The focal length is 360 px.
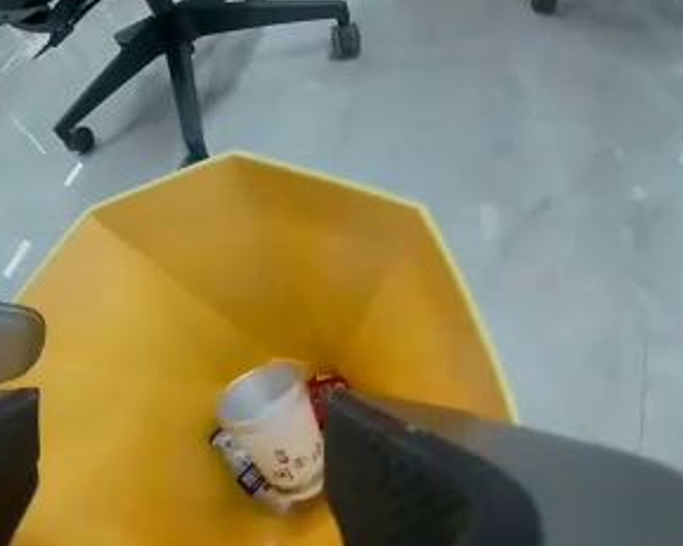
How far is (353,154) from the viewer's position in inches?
21.26

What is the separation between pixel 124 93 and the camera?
0.710m

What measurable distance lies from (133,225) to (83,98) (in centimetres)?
61.9

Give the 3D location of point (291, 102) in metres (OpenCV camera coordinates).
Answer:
(-0.072, -0.303, 0.605)

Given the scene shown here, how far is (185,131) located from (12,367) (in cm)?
47.9

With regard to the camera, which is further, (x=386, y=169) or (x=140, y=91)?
(x=140, y=91)

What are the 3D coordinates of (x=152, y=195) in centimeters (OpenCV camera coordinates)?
(-9.4, -4.0, 16.2)

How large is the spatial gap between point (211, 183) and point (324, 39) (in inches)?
26.81

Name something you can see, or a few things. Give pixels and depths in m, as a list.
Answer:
- yellow trash bin (133, 426): 0.211 m

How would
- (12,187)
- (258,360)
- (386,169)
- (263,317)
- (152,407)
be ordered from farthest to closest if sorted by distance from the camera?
(12,187) → (386,169) → (258,360) → (263,317) → (152,407)

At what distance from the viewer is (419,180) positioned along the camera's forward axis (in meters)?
0.508

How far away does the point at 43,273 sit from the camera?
141 mm

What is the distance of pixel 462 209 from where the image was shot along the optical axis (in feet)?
1.589

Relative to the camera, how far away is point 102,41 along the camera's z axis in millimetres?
913

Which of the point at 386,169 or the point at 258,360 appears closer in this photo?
the point at 258,360

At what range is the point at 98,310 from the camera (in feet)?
0.593

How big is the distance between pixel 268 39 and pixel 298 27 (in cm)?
7.7

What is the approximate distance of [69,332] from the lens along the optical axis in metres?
0.163
